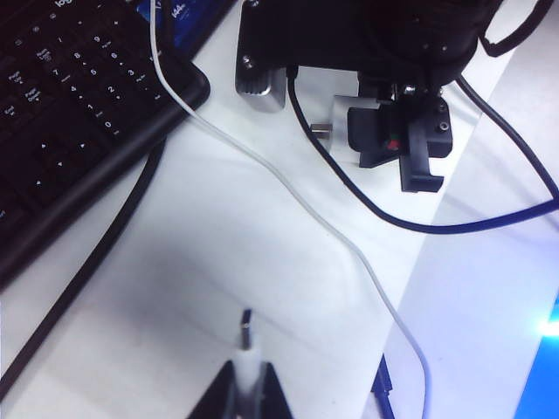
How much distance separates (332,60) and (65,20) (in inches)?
8.85

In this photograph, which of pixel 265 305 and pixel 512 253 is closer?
pixel 265 305

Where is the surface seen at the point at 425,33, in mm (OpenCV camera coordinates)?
(61, -77, 174)

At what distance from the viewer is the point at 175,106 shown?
0.952 ft

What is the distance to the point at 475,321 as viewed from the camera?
0.330 m

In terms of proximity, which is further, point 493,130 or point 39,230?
point 493,130

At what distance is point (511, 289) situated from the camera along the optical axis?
13.30 inches

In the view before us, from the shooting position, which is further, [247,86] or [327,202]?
[327,202]

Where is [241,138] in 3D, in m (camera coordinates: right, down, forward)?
(-0.037, -0.058, 0.319)

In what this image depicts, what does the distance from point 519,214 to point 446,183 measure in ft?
0.276

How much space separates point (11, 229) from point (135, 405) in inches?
5.67

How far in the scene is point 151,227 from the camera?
298mm

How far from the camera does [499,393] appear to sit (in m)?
0.318

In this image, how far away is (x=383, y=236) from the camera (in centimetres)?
29.9

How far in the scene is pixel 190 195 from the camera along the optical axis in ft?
1.000

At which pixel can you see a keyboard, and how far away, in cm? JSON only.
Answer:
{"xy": [70, 113], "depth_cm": 28.4}

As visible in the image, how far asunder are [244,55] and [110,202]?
160mm

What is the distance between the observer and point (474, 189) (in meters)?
0.351
